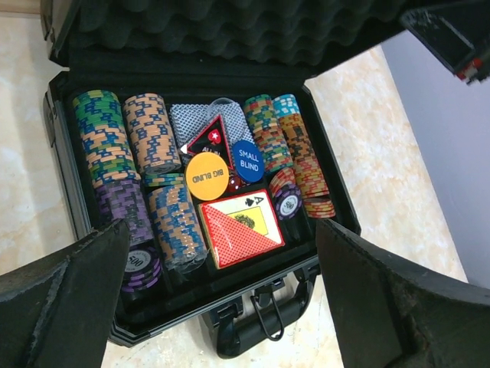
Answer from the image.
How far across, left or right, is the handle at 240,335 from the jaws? 1.7 cm right
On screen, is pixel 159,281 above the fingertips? No
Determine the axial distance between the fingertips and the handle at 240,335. Around 1.0 cm
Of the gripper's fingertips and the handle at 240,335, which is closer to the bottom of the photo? The handle at 240,335
